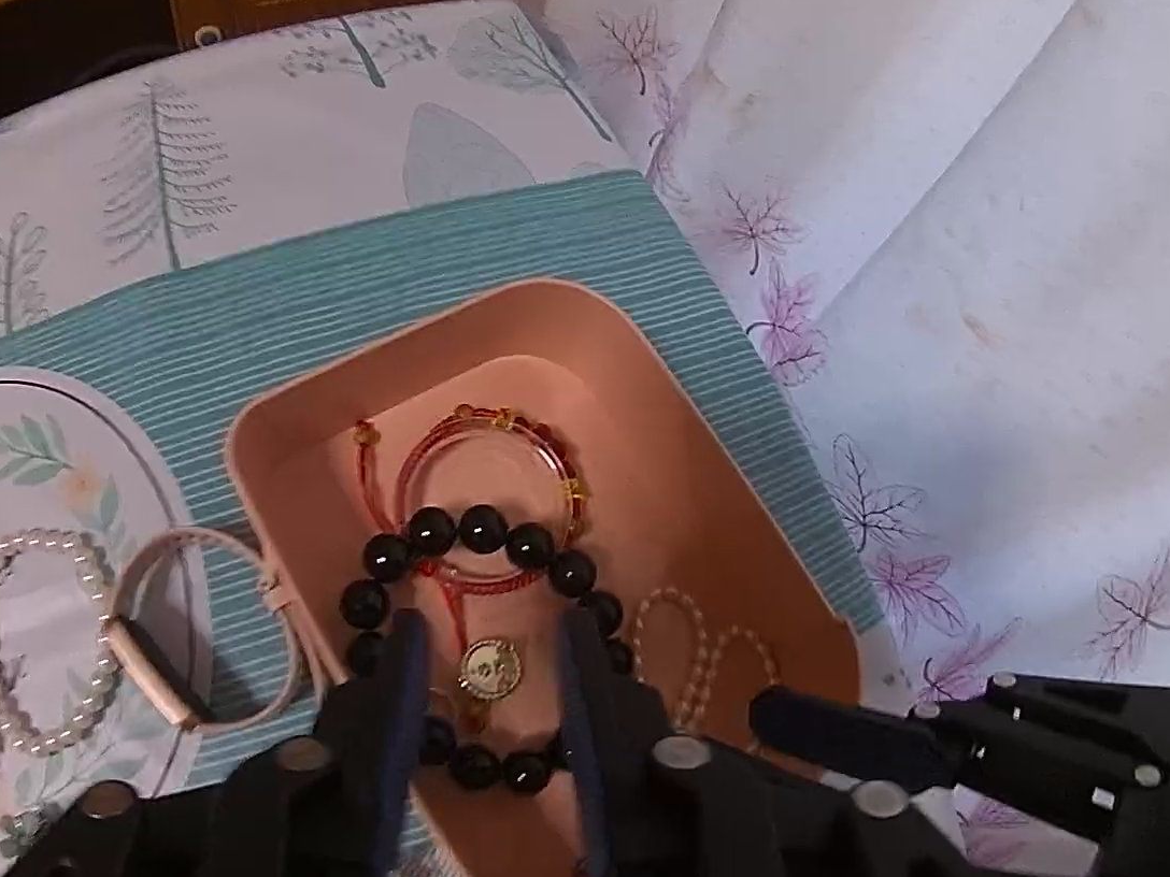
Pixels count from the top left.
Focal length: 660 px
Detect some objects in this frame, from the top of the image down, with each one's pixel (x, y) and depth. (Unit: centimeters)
- red string bracelet: [455, 585]; 20.5 cm
- black bead bracelet: [365, 604]; 18.6 cm
- pink fitness band: [139, 660]; 16.4 cm
- white pearl bracelet: [691, 701]; 20.2 cm
- black bead bracelet: [473, 766]; 17.7 cm

